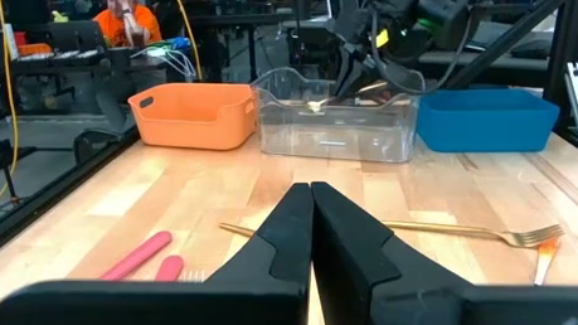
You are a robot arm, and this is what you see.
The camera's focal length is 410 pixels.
<question>If a hook dragged the pink handle at x=160, y=238 horizontally until it reached the nearer side edge of the picture, would it move left or right?</question>
<answer>Left.</answer>
<question>If columns are counted from the image's right edge, is the gold fork at x=530, y=238's column number minus the pink handle at x=160, y=238's negative or positive?</question>
<answer>Negative.</answer>
